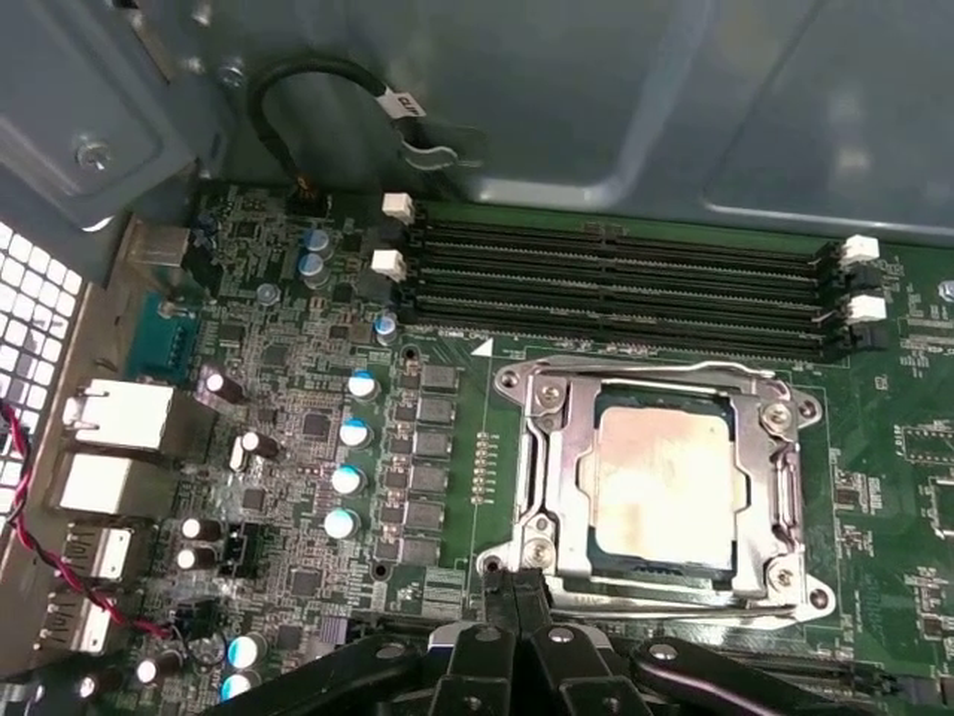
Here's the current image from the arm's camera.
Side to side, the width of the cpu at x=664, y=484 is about 4.4 centimetres.
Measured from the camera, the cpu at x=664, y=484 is 17.0 centimetres away.
